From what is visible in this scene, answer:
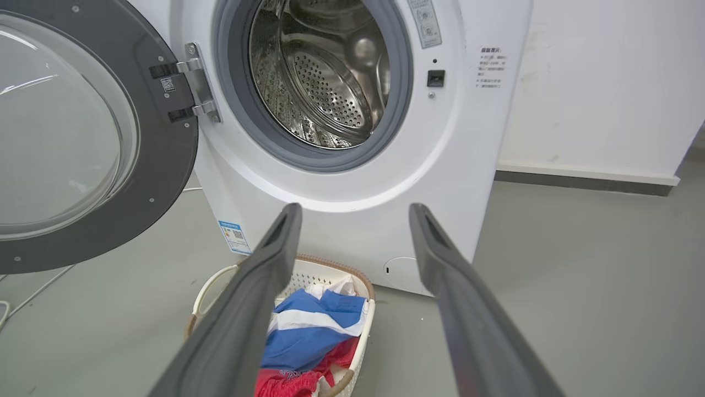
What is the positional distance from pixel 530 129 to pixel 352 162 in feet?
2.430

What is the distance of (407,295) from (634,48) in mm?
905

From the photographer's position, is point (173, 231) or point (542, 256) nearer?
point (542, 256)

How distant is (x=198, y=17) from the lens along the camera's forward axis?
0.439 metres

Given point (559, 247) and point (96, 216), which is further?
point (559, 247)

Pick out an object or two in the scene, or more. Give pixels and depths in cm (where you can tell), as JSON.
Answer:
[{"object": "door", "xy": [160, 160], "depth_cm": 48.0}, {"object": "thin cable", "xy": [43, 288]}, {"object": "dark skirting", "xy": [585, 182], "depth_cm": 91.8}, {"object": "washing machine", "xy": [457, 138], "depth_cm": 38.8}]

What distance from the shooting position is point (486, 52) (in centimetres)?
32.0

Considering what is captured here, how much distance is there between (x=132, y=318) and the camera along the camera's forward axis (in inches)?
25.68

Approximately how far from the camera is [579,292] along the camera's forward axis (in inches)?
24.01

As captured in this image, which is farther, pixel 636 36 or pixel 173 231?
pixel 173 231

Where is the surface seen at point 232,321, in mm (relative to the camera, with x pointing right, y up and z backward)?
(-28, -30, -64)

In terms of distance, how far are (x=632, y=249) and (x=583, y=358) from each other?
1.332 feet

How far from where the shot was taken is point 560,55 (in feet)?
2.495

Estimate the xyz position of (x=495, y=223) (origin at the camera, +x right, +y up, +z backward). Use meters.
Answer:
(0.449, -0.084, -0.833)

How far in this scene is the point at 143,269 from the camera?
0.787 meters

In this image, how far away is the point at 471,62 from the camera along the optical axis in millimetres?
331

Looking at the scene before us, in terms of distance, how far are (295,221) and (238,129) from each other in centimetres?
50.1

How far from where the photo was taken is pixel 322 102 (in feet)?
2.776
